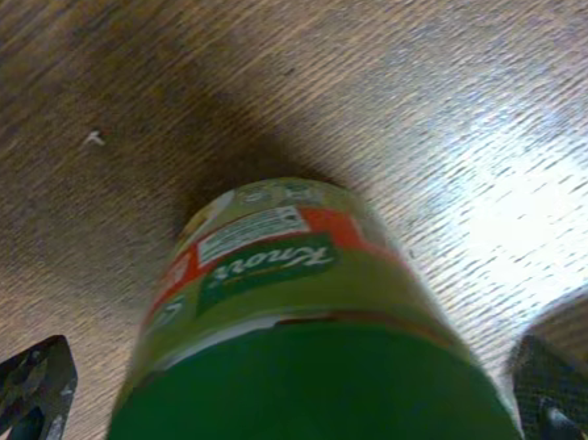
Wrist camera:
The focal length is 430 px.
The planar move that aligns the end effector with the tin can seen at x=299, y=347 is 0.1cm right and 3.3cm up.
